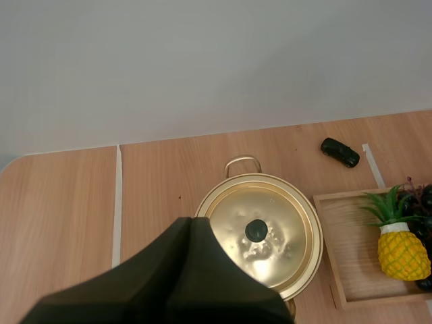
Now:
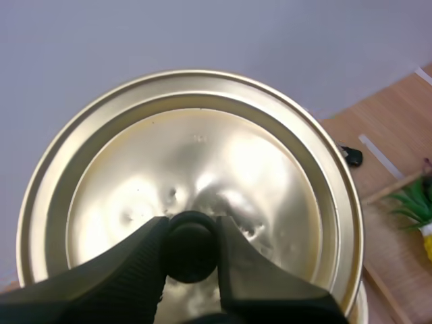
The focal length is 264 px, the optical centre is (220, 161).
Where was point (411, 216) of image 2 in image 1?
[378, 216]
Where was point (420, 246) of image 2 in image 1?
[375, 242]
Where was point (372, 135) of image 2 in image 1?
[374, 147]
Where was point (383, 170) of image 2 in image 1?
[370, 177]
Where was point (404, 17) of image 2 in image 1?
out of view
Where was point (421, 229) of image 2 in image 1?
[381, 227]
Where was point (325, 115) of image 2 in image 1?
[340, 116]
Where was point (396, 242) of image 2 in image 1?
[357, 234]
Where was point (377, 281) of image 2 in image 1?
[330, 255]
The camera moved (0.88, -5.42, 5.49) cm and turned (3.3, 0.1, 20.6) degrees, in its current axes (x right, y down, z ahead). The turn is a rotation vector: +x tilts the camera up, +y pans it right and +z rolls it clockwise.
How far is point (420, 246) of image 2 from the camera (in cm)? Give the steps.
In image 1: (375, 242)
Lens distortion: small
Without the rotation = (375, 242) rotated by (-3.3, -0.1, -20.6) degrees = (398, 198)
Shift in y = 198 - 246 = -48 px
Pixels from centre = 198 - 161 = 37 px
Depth = (focal length * move down - pixels from centre * move ahead) / shift = (264 * (-5.42) - 37 * 5.49) / (-48) = (-1430.88 - 203.13) / (-48) = -1634.01 / (-48) = 34.0 cm
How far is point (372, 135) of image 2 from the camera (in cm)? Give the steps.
In image 1: (374, 147)
Lens distortion: small
Without the rotation = (374, 147) rotated by (-3.3, -0.1, -20.6) degrees = (360, 109)
Shift in y = 109 - 135 = -26 px
Pixels from centre = 109 - 161 = -52 px
Depth = (focal length * move down - pixels from centre * move ahead) / shift = (264 * (-5.42) - (-52) * 5.49) / (-26) = (-1430.88 - (-285.48)) / (-26) = -1145.4 / (-26) = 44.1 cm
